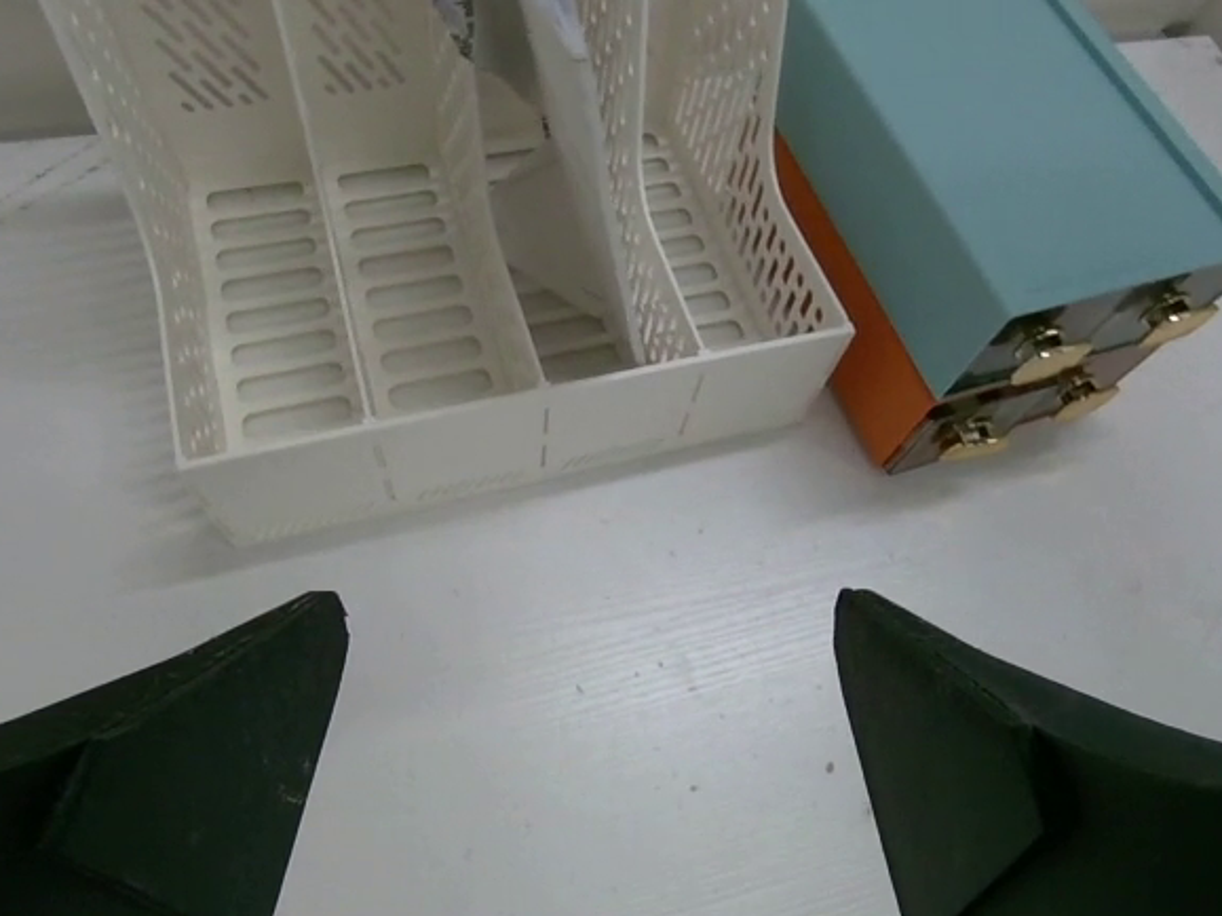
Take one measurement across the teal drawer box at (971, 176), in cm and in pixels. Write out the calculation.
Real size: about 17.0 cm
Edge pixels: (851, 246), (1138, 80)
Size in the image = sqrt((1138 - 851)^2 + (246 - 80)^2) = 332 px
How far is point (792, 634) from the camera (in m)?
0.438
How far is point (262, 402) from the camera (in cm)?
45.3
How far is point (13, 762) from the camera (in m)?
0.074
